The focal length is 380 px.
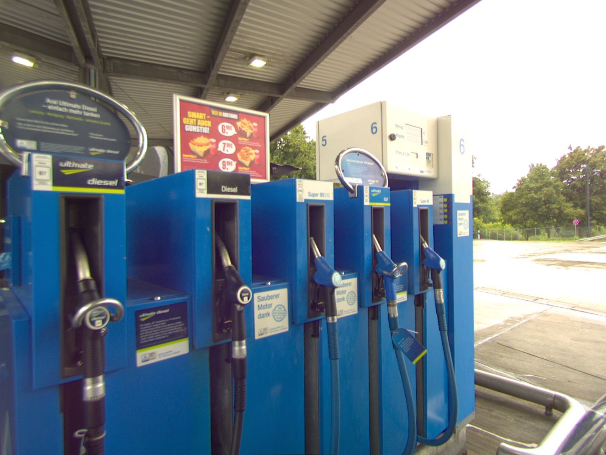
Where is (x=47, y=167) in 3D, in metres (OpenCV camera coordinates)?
(-1.42, -0.32, 2.07)

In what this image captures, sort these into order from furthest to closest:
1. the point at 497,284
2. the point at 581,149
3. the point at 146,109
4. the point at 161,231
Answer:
the point at 581,149 > the point at 497,284 > the point at 161,231 > the point at 146,109

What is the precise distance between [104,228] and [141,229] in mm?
903

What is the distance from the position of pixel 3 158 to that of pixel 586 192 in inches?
2415

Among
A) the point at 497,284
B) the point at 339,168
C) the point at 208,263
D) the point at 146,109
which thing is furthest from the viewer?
the point at 497,284

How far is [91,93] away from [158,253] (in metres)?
1.50

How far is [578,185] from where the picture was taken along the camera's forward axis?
52.0m

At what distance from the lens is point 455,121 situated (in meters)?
2.29

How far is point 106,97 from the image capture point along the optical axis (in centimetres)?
102

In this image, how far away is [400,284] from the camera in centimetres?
958

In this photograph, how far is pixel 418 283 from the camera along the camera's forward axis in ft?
31.9

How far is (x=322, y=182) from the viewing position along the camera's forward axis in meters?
1.84

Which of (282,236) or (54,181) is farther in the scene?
(282,236)

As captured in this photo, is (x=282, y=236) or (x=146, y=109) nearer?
(x=146, y=109)

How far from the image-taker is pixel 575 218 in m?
48.7

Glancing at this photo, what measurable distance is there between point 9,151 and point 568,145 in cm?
6613

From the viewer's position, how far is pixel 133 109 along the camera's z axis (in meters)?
1.05

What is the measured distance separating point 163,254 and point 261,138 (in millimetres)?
1246

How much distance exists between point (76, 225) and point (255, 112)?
2.67ft

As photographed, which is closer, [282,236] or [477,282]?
[282,236]

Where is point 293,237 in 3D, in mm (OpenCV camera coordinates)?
(-53, 58, 2144)

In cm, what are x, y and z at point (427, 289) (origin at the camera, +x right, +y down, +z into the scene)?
(294, 140, 890)

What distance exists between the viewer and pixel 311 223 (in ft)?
6.20
